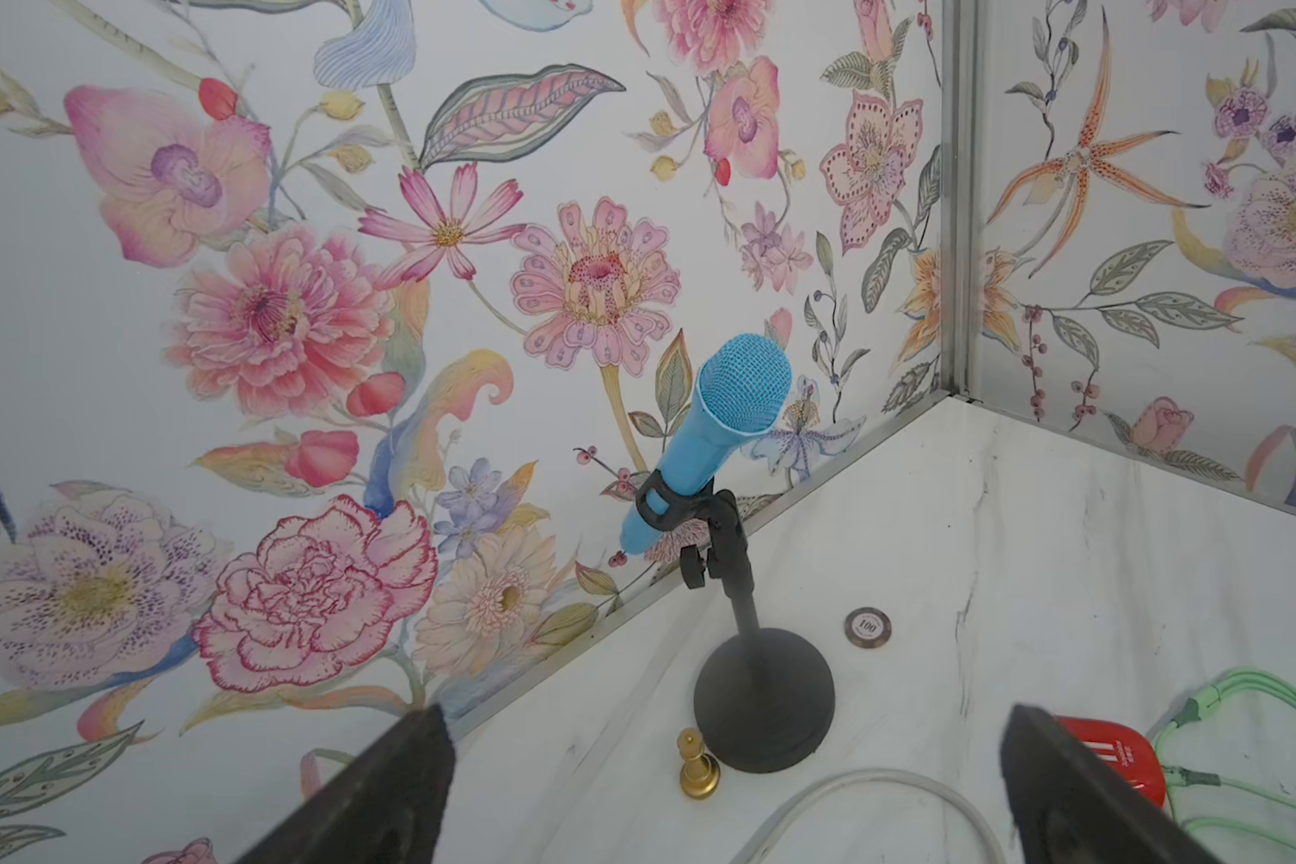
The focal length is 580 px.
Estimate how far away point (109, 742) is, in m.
0.376
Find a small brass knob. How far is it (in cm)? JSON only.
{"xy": [698, 778], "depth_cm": 40.8}
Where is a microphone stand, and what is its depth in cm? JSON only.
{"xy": [767, 681], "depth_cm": 45.3}
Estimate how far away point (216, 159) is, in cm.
33.4
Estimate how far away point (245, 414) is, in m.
0.374
